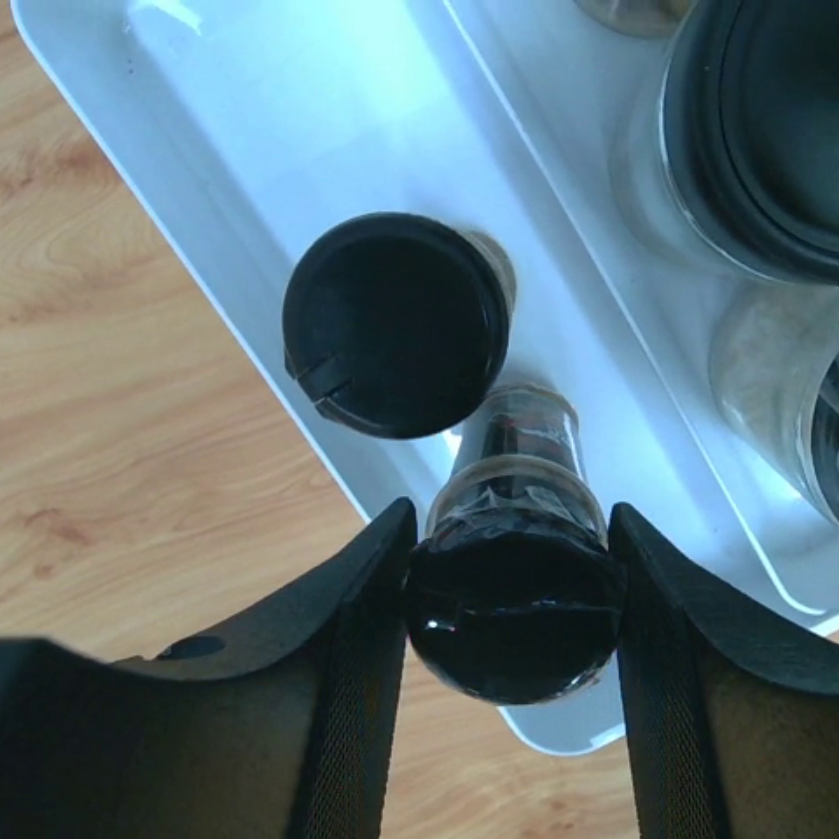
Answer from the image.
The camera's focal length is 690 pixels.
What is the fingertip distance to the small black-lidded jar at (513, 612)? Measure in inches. Approx. 1.5 inches
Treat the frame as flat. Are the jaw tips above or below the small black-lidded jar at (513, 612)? Above
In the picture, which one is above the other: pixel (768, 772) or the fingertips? The fingertips
